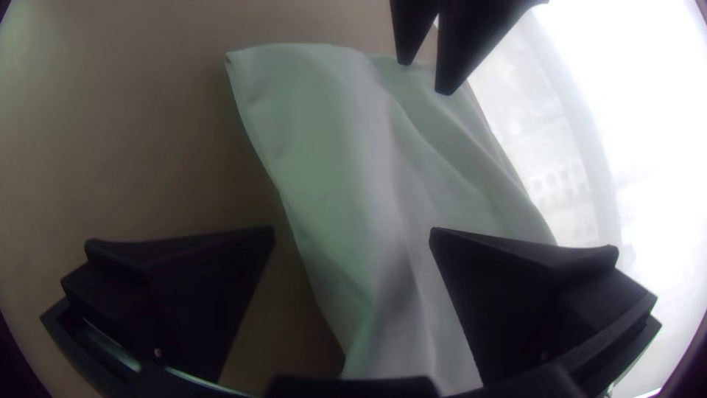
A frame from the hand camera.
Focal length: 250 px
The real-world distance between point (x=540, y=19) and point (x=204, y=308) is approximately 63.3 centimeters.
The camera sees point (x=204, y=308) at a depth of 5.5 centimeters.
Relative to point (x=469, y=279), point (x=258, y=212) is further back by 5.7 centimeters.
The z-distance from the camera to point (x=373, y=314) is 10.8 centimeters.
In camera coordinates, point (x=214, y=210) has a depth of 11.4 centimeters.
